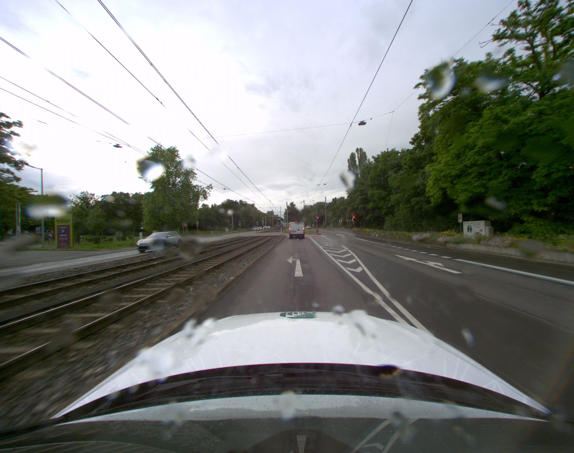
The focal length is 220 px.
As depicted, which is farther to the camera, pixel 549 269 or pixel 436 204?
pixel 436 204

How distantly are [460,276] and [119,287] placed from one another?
32.3 ft

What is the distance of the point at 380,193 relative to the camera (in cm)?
3242

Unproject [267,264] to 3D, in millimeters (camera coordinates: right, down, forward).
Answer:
(-787, 1580, 9445)

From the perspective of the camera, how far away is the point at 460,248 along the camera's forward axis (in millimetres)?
12510

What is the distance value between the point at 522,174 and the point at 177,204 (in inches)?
1628

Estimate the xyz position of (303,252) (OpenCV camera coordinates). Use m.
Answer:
(1.05, 1.57, 13.46)

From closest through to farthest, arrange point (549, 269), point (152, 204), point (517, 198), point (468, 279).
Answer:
1. point (468, 279)
2. point (549, 269)
3. point (517, 198)
4. point (152, 204)

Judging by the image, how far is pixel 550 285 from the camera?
5.26m

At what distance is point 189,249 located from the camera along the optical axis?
1893cm

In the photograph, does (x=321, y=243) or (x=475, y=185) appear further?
(x=321, y=243)

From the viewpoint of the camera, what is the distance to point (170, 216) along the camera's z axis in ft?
122

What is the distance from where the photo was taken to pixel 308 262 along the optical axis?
967cm

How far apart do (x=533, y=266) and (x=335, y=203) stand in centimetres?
6581

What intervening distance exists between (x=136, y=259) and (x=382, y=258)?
1348cm

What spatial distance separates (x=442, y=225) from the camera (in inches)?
848

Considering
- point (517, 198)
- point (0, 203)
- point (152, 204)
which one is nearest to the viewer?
point (517, 198)

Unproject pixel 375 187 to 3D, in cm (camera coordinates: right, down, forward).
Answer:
(1389, -599, 3460)

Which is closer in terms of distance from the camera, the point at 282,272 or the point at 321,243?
the point at 282,272

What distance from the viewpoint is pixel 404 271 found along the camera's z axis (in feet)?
23.9

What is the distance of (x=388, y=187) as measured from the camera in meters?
33.9

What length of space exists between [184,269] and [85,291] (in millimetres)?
3545

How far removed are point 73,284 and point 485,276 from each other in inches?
516
